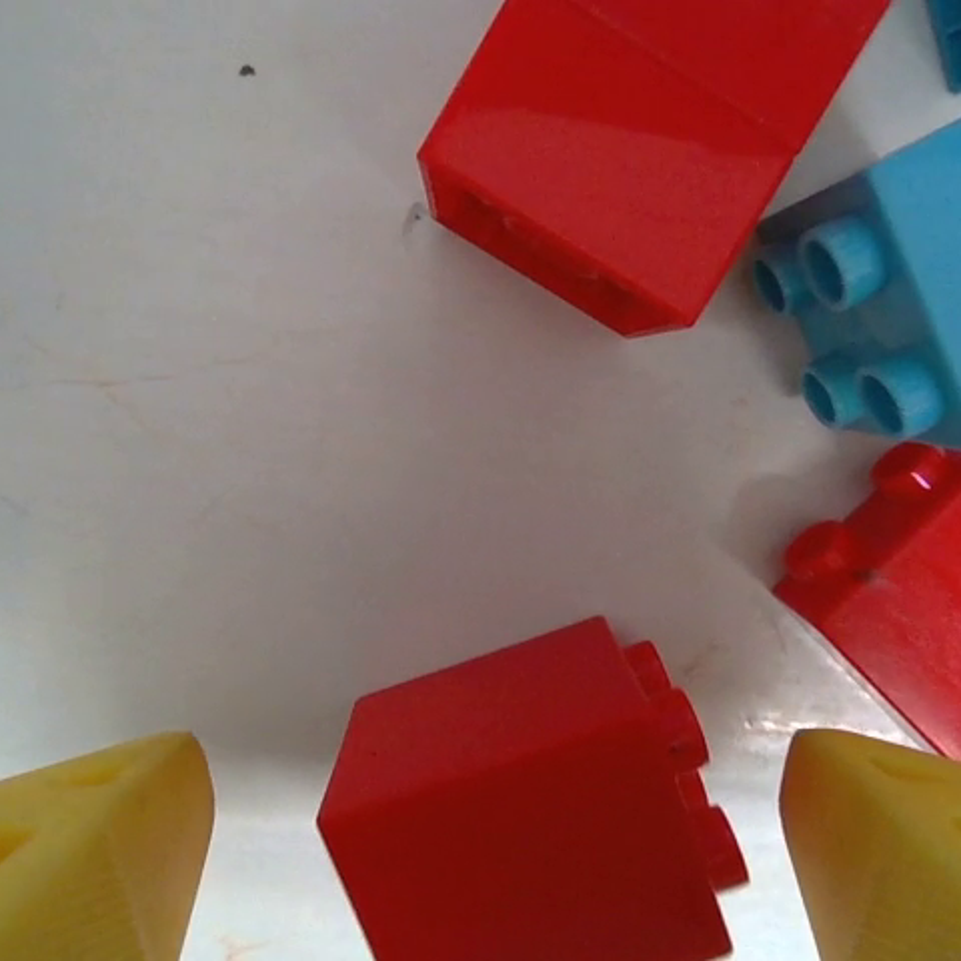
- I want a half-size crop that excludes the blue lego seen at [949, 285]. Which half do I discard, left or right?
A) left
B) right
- B)
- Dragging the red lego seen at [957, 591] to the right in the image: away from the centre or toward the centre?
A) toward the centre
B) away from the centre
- B)
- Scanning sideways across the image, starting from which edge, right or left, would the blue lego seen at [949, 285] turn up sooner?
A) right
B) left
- A)
